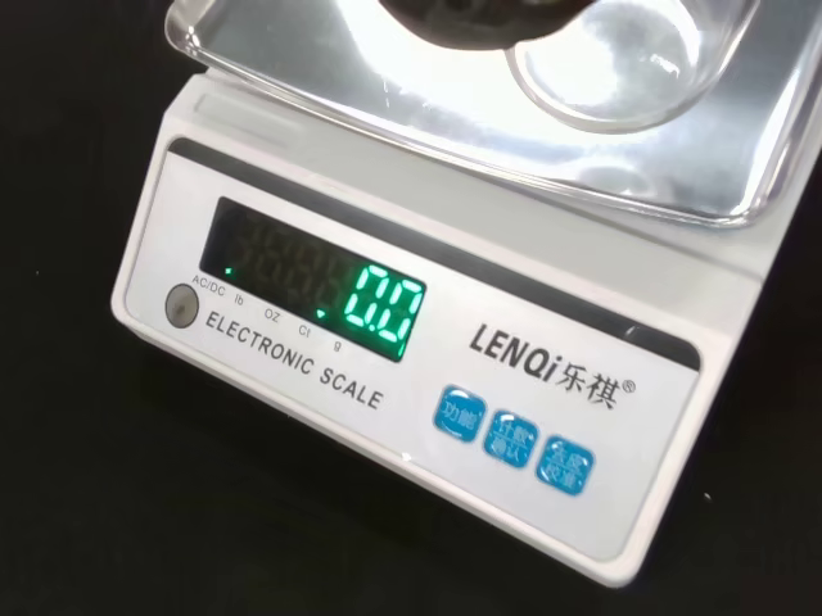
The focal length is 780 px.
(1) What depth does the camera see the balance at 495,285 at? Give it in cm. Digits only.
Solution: 22.0
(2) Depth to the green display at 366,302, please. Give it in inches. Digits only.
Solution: 9.3
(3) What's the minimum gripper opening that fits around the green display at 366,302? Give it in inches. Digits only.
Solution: 1.0
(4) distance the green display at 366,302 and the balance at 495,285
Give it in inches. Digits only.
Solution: 1.6
